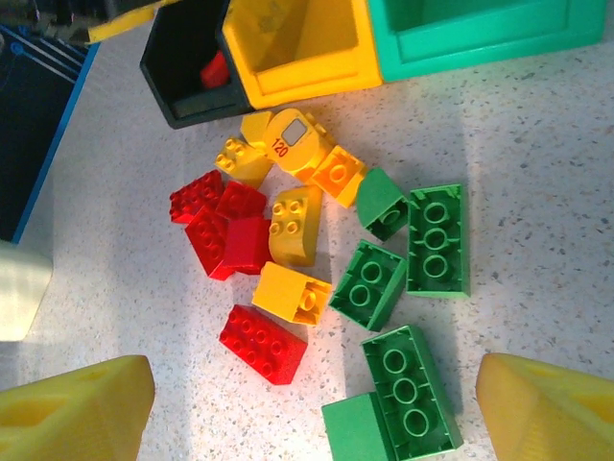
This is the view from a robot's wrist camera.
Prompt: Panning which way, left or right, would be a mistake if you want the green brick at x=418, y=415 centred in the shot? Answer in JSON.
Response: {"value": "left"}

Prompt: If we keep only the pixel columns to the left of the yellow brick at x=286, y=293's center, is the green brick at x=418, y=415's center kept? Answer in JSON.
Response: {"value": "no"}

Prompt: Which of the red lego at x=261, y=343 or the green brick at x=418, y=415 has the larger y coordinate if y increases upward in the image? Answer in JSON.
Response: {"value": "the red lego"}

Prompt: If the photo were read like a map with north at the top, which of the red lego at x=261, y=343 or the green brick at x=418, y=415 would be further north? Answer in JSON.
Response: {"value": "the red lego"}

